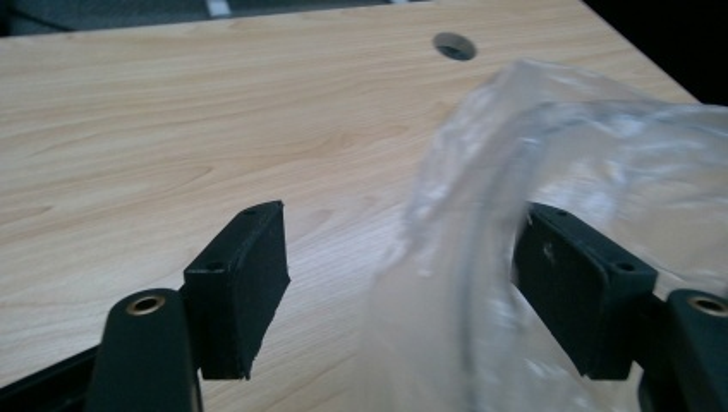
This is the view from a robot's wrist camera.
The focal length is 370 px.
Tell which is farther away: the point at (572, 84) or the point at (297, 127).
The point at (572, 84) is deeper.

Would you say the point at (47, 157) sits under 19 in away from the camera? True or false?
True.

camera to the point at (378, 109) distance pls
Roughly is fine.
Estimated at 13 in.

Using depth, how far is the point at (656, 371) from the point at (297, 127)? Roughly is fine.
11 in

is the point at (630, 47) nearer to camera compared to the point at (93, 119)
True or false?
False.

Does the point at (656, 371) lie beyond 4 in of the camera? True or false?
False.

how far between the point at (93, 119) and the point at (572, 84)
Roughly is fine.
My estimate is 18 in.

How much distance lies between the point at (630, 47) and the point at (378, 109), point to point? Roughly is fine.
Around 15 in.

